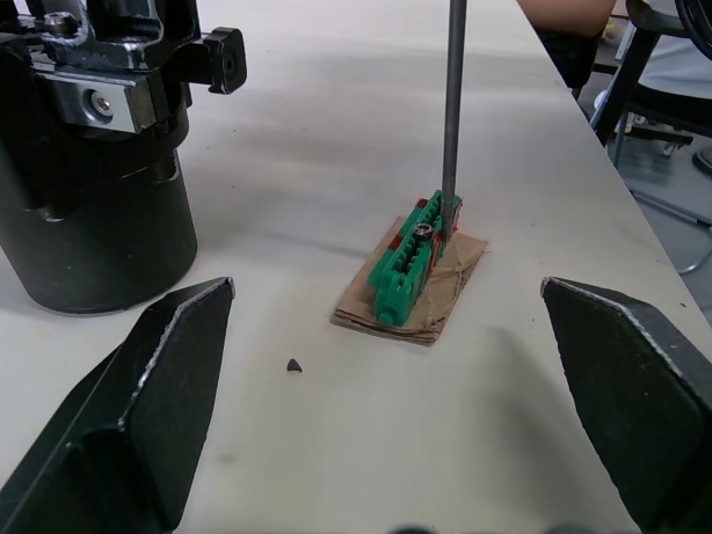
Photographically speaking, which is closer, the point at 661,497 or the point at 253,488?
the point at 661,497

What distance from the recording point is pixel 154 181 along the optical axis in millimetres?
104

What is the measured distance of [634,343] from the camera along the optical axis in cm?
7.0

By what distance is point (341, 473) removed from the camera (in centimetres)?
8.9

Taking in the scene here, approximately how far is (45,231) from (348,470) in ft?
0.267

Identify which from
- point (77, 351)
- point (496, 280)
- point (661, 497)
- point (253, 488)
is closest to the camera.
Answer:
point (661, 497)

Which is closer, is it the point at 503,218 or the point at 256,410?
the point at 256,410

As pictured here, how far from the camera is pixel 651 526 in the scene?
0.066 metres

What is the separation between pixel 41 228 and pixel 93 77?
39mm

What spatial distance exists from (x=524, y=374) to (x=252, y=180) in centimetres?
11.6

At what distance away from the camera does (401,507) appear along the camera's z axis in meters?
0.085

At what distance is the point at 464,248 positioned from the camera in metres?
0.140

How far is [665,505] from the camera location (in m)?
0.064

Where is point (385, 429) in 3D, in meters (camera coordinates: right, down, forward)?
(0.006, 0.034, 0.096)

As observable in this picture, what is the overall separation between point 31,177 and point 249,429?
0.208 ft

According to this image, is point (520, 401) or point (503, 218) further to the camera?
point (503, 218)

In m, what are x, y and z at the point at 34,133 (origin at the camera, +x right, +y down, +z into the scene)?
(-0.056, -0.023, 0.078)

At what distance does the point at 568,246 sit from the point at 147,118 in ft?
0.416

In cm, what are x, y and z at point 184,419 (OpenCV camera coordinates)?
(-2.7, 2.4, 7.2)

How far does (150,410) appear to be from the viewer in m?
0.062

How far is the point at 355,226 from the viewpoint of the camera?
15.0 cm

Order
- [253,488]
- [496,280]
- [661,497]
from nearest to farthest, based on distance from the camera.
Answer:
[661,497] → [253,488] → [496,280]

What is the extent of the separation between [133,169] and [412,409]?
79 mm
